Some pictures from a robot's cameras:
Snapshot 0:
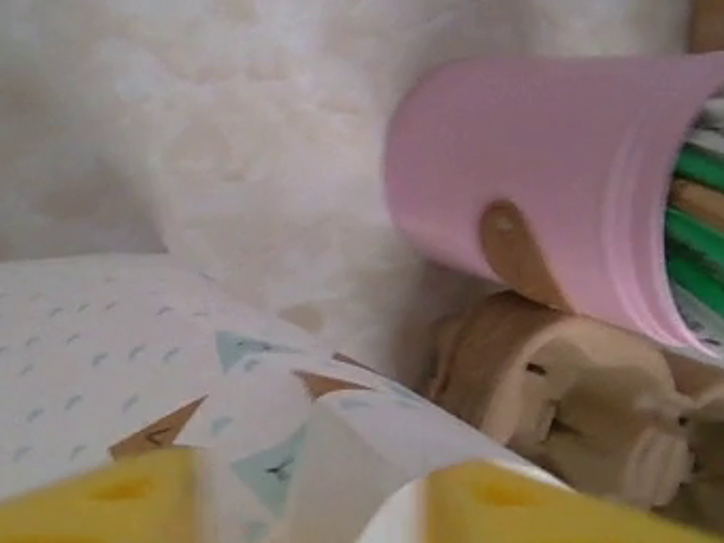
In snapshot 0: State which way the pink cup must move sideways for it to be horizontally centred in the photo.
Left.

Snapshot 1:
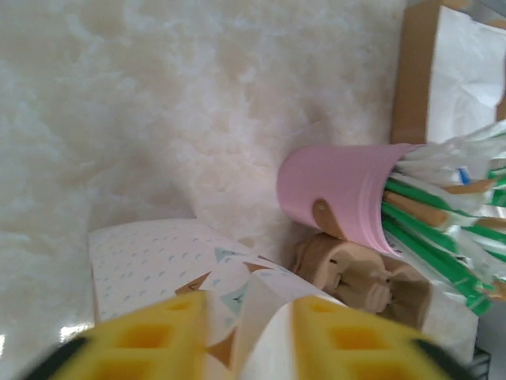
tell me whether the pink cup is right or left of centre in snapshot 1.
Right.

